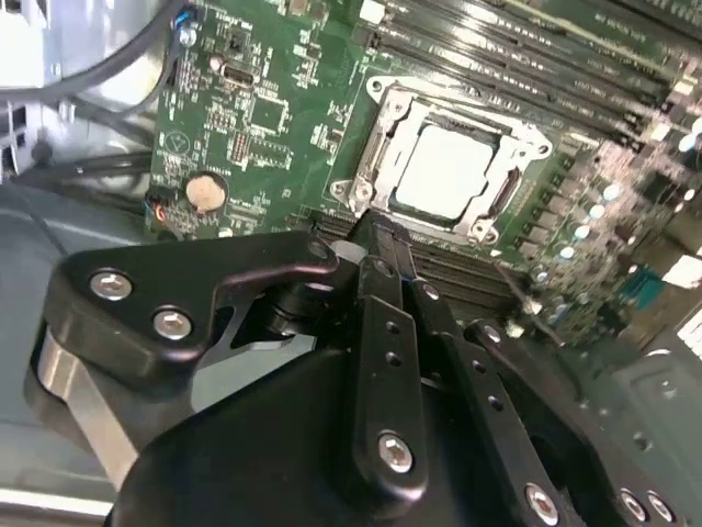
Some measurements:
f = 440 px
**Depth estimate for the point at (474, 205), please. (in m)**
It's roughly 0.236 meters from the lens.

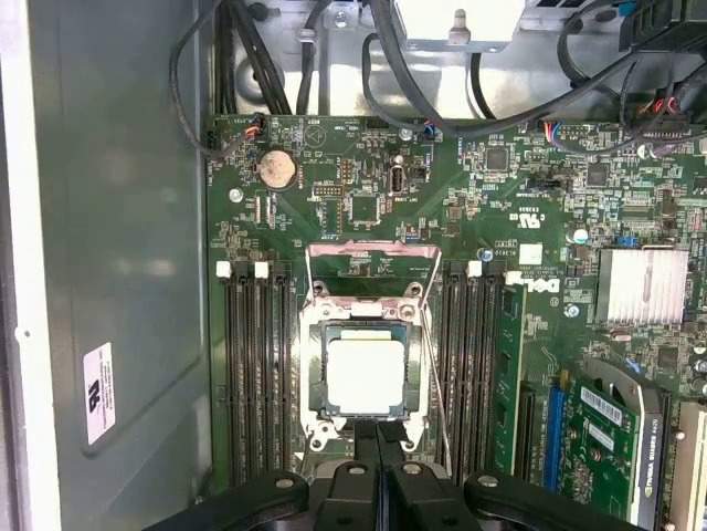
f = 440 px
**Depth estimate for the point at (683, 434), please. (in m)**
It's roughly 0.259 meters from the lens.

